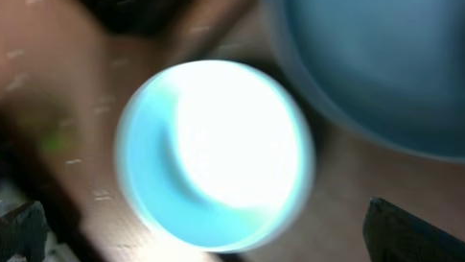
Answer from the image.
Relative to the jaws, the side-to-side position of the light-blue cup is 0.7 cm to the right.
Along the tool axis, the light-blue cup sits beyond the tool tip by 13.4 cm.
